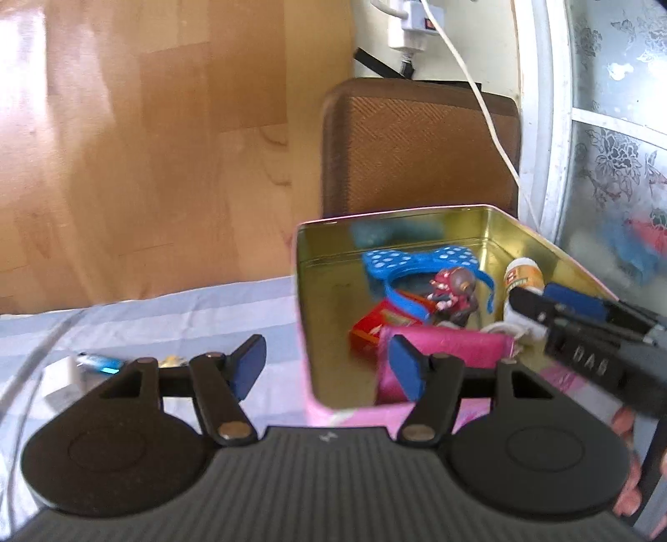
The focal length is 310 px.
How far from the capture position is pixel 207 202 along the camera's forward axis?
1.261 ft

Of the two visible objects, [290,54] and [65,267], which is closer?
[290,54]

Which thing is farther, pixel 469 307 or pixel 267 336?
pixel 267 336

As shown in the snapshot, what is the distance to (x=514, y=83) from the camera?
1.329 ft

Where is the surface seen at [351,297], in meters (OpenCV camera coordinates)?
(0.031, 0.036, 0.373)

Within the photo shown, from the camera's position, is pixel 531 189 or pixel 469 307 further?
pixel 531 189

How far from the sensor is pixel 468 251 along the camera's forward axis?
1.322 ft

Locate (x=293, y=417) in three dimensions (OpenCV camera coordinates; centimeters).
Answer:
(-2.6, 12.0, 22.8)

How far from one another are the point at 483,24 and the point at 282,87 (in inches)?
14.36

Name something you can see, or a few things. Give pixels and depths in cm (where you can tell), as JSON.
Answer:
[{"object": "gold tin", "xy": [304, 300]}, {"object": "wooden floor", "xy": [125, 125], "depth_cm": 29.4}, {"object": "frosted window", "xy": [617, 137]}]

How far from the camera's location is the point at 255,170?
0.38 metres

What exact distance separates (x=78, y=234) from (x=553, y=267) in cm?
63.4

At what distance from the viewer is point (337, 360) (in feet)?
0.92

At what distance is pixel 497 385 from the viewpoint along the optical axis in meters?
0.07

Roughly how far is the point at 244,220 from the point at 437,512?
0.41 metres

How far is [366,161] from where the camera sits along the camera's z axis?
15.58 inches

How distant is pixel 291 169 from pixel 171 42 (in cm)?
23.6

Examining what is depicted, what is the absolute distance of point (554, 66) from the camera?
13.54 inches
